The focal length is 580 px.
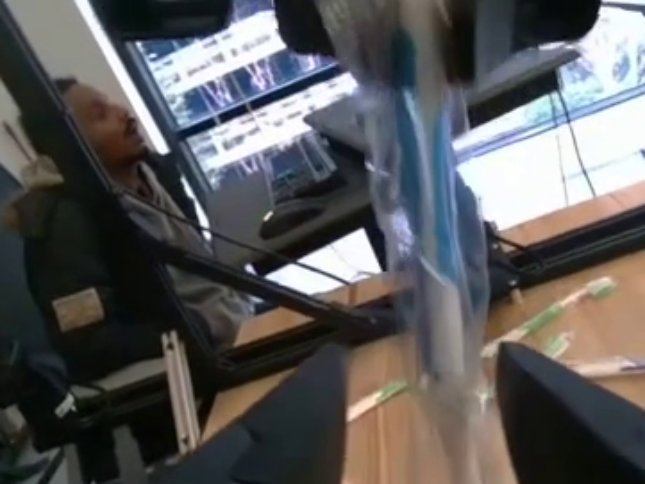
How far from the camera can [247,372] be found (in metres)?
0.786

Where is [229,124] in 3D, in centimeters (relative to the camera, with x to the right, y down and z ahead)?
(-59.1, -76.3, 386.3)

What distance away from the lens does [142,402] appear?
822mm

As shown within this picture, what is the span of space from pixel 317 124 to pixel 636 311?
3.198 ft

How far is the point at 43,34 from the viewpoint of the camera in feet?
11.425

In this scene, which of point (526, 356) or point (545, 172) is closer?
point (526, 356)

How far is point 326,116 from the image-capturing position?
1389 mm

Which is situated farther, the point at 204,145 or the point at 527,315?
the point at 204,145

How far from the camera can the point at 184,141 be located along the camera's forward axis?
3.909 meters

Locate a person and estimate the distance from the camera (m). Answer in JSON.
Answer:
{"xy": [99, 211], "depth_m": 0.687}

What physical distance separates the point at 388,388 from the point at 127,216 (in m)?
0.358

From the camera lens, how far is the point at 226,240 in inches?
44.07

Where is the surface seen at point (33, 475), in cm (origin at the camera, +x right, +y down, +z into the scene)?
(-126.0, 102.7, 260.0)

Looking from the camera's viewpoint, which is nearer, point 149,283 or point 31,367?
point 149,283

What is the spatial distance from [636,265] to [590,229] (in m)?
0.092

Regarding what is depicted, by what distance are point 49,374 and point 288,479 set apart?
2.847 feet

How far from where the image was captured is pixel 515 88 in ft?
3.509

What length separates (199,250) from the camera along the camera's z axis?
0.740 metres
